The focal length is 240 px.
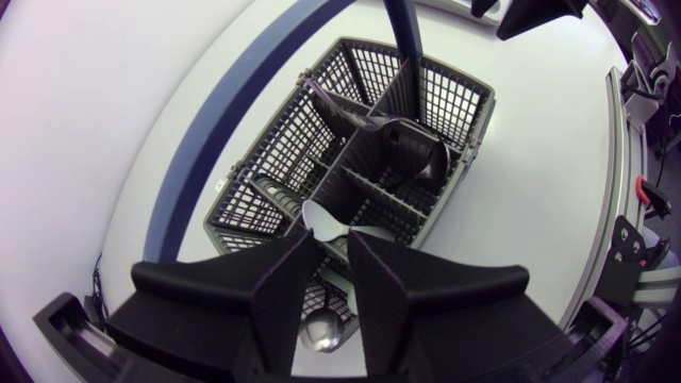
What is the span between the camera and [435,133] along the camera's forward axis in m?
0.250

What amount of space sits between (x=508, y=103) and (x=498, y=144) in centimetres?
6.5

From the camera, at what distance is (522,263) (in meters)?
0.185

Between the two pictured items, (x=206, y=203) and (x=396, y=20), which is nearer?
(x=396, y=20)

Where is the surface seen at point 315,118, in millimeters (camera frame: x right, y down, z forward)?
(-15, -56, 241)

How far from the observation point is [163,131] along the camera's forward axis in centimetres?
48.0

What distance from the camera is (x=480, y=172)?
0.765 ft

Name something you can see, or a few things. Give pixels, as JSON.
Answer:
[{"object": "spoon", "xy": [321, 219]}]

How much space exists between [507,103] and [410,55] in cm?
17.8

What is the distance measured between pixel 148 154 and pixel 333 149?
1.648 feet

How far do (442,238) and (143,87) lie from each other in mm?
702

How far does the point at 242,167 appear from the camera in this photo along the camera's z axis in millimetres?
199

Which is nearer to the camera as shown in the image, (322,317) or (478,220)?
(322,317)

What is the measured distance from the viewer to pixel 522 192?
208mm

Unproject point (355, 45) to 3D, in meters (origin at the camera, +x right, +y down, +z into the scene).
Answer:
(0.024, -0.120, 0.202)

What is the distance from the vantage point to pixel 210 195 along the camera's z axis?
0.353 metres

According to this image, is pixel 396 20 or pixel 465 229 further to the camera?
pixel 465 229

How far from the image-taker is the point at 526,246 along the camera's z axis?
0.621ft
